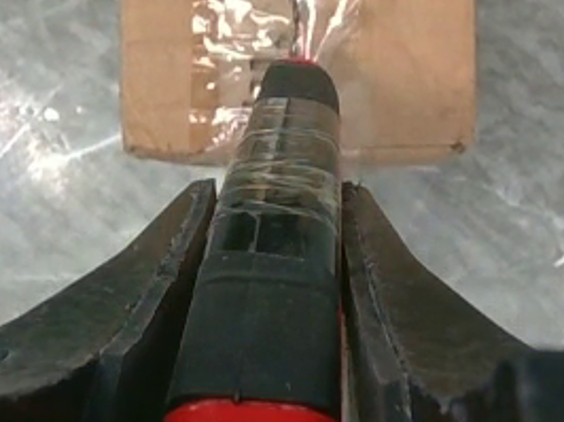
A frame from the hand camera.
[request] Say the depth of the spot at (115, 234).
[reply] Close to 18.4 inches.
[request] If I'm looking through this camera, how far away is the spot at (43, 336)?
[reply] It's about 3.4 inches away.
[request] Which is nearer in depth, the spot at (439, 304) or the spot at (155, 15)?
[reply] The spot at (439, 304), it seems.
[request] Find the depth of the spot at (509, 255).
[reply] Estimated at 18.0 inches.
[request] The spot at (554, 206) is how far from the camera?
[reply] Depth: 17.9 inches.
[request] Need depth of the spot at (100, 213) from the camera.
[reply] I'd say 18.4 inches.
